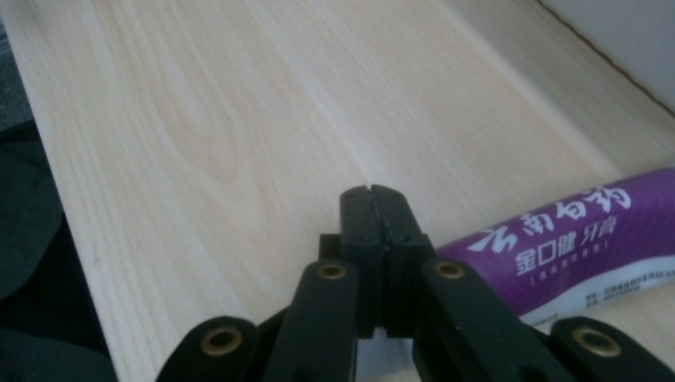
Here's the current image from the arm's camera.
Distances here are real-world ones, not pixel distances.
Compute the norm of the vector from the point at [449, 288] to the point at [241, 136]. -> 11.2 cm
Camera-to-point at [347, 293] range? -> 6.3 cm
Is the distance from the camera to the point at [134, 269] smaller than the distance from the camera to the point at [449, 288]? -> No
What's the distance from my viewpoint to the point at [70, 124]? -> 15.2 cm
